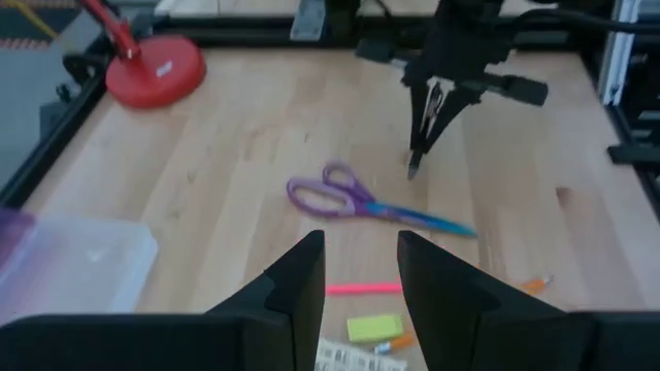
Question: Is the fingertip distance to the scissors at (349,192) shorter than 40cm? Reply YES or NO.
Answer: YES

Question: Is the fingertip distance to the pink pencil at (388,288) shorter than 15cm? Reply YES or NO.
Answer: NO

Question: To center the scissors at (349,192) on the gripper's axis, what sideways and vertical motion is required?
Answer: 0.8cm to the right, 7.8cm down

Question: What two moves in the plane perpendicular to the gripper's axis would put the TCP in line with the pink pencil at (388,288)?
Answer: 4.2cm to the right, 14.3cm down

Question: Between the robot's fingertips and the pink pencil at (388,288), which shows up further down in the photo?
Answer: the pink pencil at (388,288)

